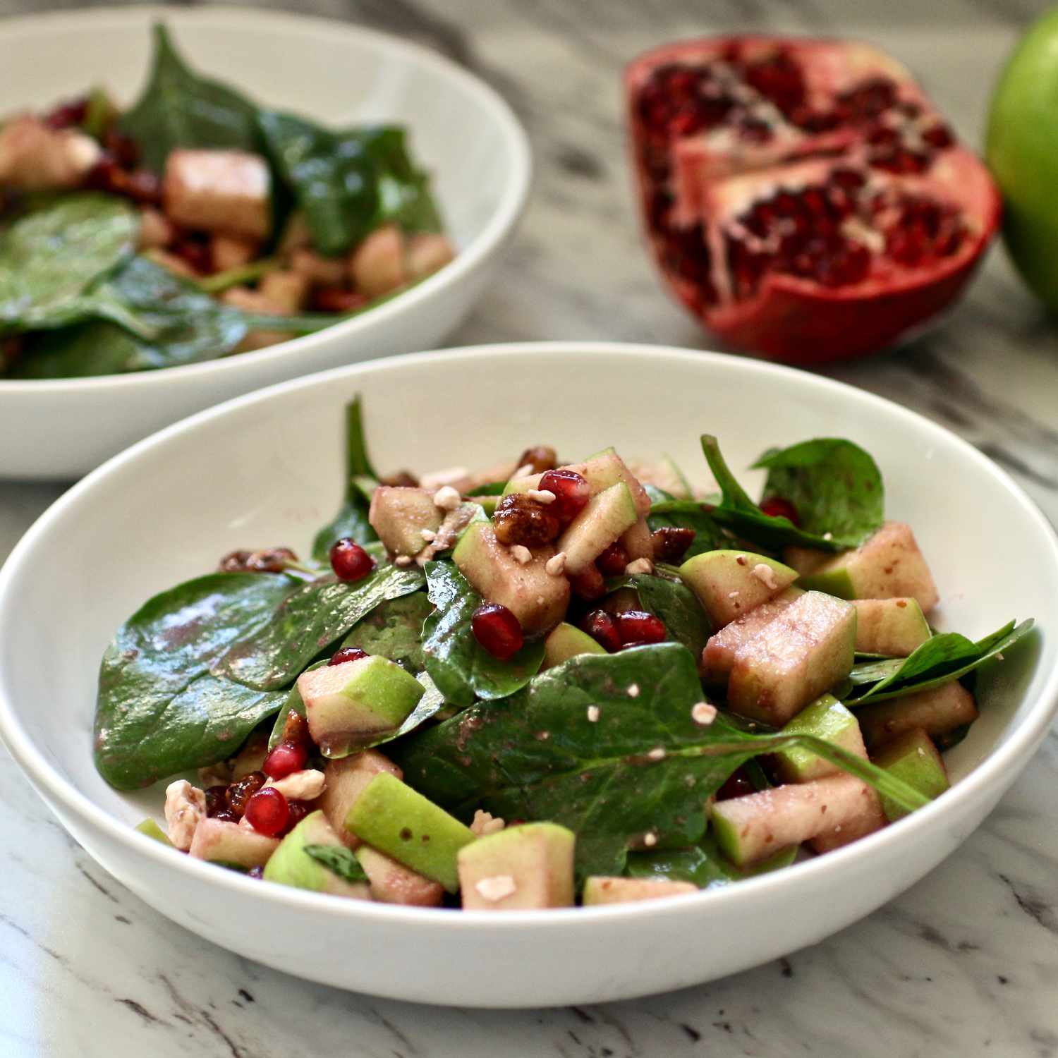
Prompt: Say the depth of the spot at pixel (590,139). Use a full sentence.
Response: The spot at pixel (590,139) has a depth from the camera of 63.5 centimetres.

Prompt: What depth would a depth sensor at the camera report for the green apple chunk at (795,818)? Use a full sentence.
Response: The picture puts the green apple chunk at (795,818) at a depth of 32.4 centimetres.

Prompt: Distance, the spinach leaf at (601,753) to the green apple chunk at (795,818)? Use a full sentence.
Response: As the crow flies, the spinach leaf at (601,753) to the green apple chunk at (795,818) is 3.3 centimetres.

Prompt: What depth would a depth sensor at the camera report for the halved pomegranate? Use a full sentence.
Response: Looking through the camera, the halved pomegranate is about 50.3 centimetres away.

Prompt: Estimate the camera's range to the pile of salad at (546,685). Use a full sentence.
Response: In this image, the depth of the pile of salad at (546,685) is roughly 33.0 centimetres.

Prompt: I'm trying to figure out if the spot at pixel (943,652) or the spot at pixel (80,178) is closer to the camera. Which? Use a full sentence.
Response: For the spot at pixel (943,652) versus the spot at pixel (80,178), closer to the camera is the spot at pixel (943,652).

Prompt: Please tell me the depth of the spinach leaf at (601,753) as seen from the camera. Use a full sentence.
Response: Looking through the camera, the spinach leaf at (601,753) is about 32.6 centimetres away.

